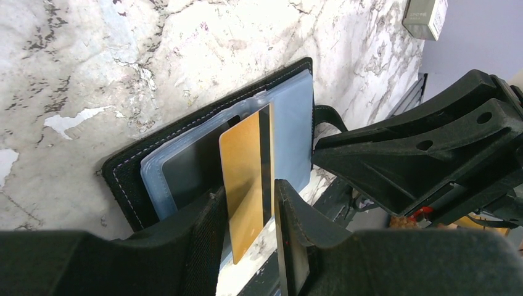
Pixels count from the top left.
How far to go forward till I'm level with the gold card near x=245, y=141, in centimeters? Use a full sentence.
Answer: In the gripper's forward direction, the gap from the tips to the gold card measures 1.3 centimetres.
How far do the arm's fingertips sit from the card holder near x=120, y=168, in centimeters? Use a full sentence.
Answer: The distance separating the card holder near x=120, y=168 from the fingertips is 6.8 centimetres.
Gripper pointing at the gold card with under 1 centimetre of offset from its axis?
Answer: nope
